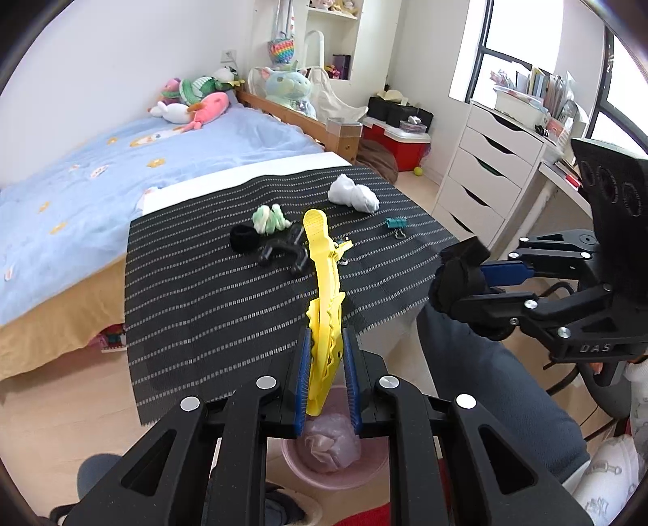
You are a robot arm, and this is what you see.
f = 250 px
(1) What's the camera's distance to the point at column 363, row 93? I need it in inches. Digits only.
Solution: 54.3
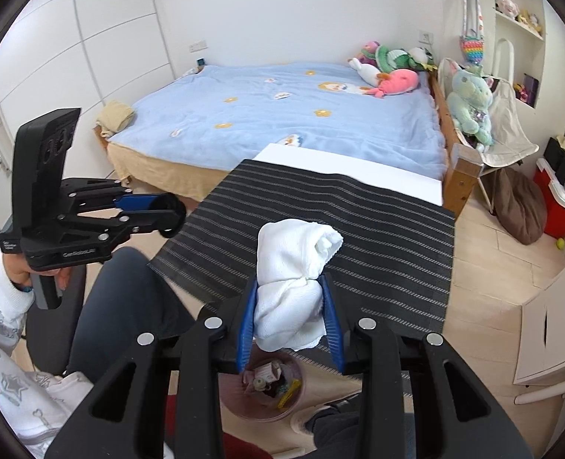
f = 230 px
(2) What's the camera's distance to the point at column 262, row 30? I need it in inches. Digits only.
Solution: 47.9
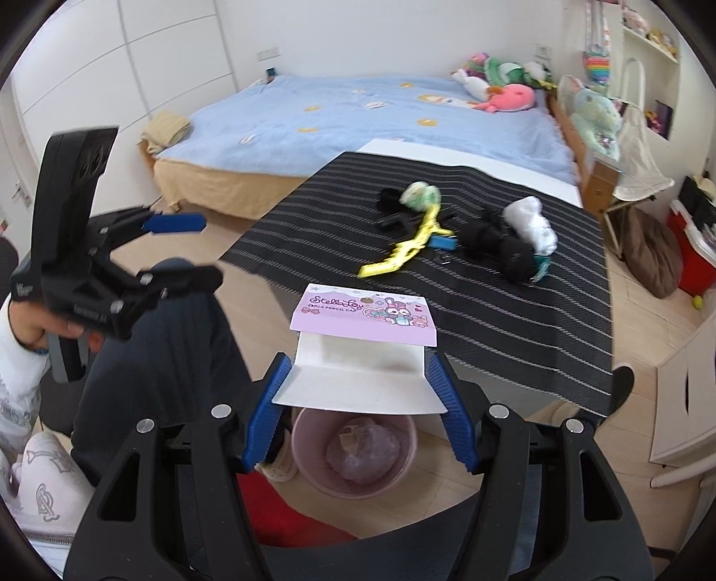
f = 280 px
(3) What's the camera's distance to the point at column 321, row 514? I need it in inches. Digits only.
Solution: 18.6
